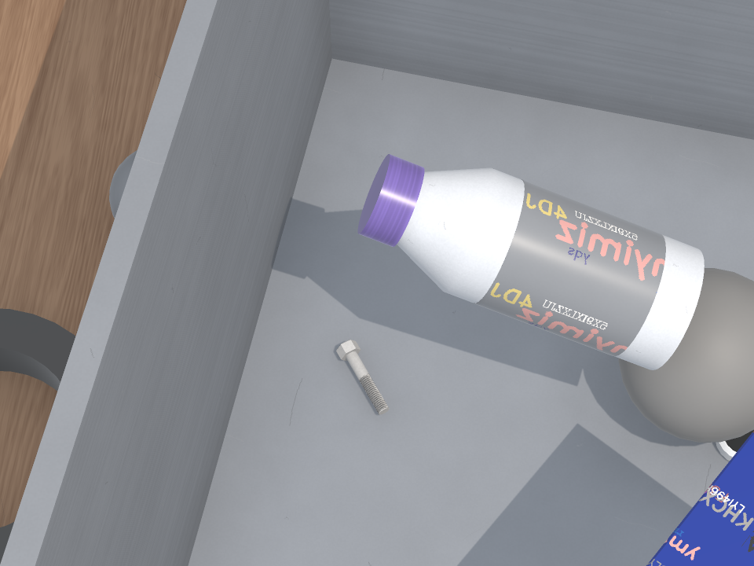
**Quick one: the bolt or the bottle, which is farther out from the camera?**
the bolt

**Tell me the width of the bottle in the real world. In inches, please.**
roughly 1.8 inches

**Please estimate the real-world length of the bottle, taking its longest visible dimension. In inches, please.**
roughly 4.7 inches

